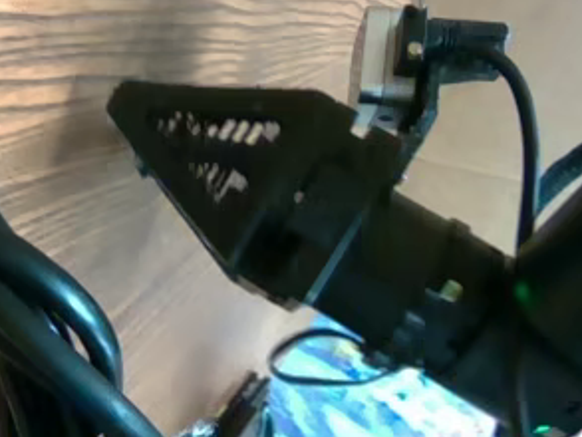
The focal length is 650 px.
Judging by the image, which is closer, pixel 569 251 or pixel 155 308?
pixel 569 251

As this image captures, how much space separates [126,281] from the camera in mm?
332

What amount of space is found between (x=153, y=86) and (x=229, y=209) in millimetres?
59

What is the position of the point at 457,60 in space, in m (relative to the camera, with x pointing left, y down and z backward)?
(-0.061, -0.059, -0.261)

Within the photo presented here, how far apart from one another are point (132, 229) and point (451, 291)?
0.533 feet

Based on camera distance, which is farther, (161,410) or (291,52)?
(291,52)

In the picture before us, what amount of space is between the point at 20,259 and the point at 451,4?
863 mm

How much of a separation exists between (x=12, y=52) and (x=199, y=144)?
72 mm

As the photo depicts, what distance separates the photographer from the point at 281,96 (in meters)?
0.229

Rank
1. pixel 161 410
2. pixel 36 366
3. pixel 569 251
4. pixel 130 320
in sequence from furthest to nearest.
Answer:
pixel 161 410
pixel 130 320
pixel 569 251
pixel 36 366

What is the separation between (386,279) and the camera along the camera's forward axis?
0.238m

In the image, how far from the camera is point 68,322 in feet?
0.285

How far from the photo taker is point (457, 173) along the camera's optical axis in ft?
3.050

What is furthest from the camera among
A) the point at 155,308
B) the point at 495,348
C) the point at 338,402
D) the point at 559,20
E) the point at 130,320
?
the point at 338,402

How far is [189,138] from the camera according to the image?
9.33 inches

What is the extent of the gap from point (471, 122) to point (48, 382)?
0.878m

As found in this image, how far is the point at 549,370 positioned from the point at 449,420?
91.1cm

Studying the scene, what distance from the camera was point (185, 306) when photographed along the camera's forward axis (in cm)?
42.4

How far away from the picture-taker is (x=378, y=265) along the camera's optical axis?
23.8cm

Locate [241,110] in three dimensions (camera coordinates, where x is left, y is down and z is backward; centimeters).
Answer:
(1.8, -3.8, -23.1)

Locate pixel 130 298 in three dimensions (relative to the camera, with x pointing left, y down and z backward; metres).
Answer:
(0.088, 0.044, -0.343)

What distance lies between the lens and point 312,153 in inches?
8.70
